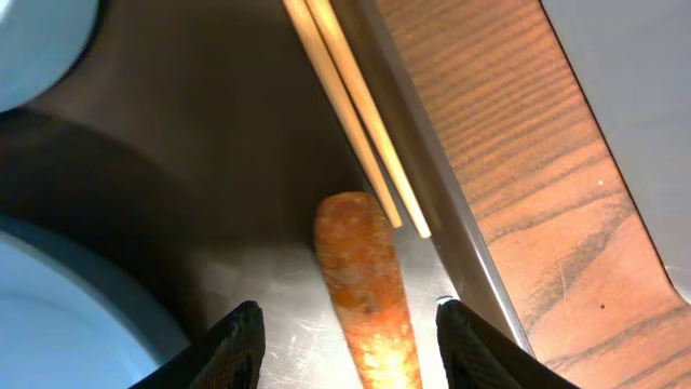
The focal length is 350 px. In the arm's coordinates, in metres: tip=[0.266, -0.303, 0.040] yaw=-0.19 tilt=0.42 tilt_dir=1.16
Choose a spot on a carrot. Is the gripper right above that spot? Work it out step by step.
Carrot: pixel (353, 233)
Where the gripper would land: (339, 295)
Gap right in the image ≈ 0.004 m
Gap up in the image ≈ 0.020 m
Image right, in the arm's axes = (cos(yaw), sin(yaw)) = (cos(-0.19), sin(-0.19)) = (0.982, -0.189)
Image up, in the arm's axes = (-sin(yaw), cos(yaw)) = (0.189, 0.982)
Move = gap right · image right + gap up · image up = 0.004 · (0.982, -0.189) + 0.020 · (0.189, 0.982) = (0.008, 0.019) m
New position = tip + move = (0.266, -0.303) + (0.008, 0.019) = (0.274, -0.284) m
Distance to move = √(0.008² + 0.019²) = 0.021 m
Lined up (within 0.02 m)? 0.021 ≥ 0.02, so no
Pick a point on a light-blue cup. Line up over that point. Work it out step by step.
Light-blue cup: pixel (46, 26)
Where the gripper would land: (339, 295)
Gap right in the image ≈ -0.086 m
Gap up in the image ≈ 0.081 m
Image right, in the arm's axes = (cos(yaw), sin(yaw)) = (cos(-0.19), sin(-0.19)) = (0.982, -0.189)
Image up, in the arm's axes = (-sin(yaw), cos(yaw)) = (0.189, 0.982)
Move = gap right · image right + gap up · image up = -0.086 · (0.982, -0.189) + 0.081 · (0.189, 0.982) = (-0.069, 0.096) m
New position = tip + move = (0.266, -0.303) + (-0.069, 0.096) = (0.197, -0.207) m
Distance to move = √((-0.069)² + 0.096²) = 0.118 m
Lined up before the move (within 0.02 m)? 0.118 ≥ 0.02, so no
